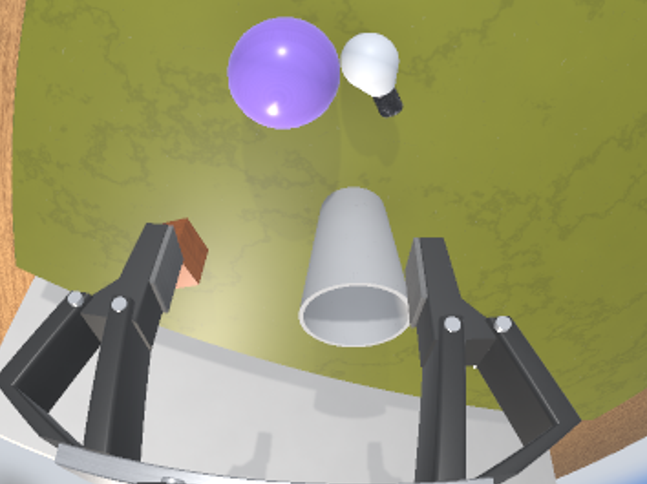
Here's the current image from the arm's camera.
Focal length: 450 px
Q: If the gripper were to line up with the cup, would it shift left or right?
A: right
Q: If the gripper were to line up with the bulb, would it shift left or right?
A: right
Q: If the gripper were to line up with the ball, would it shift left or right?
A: left
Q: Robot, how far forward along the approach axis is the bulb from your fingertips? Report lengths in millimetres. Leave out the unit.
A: 140
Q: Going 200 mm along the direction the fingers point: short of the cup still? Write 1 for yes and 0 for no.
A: 0
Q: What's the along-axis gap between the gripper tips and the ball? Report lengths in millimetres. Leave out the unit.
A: 113
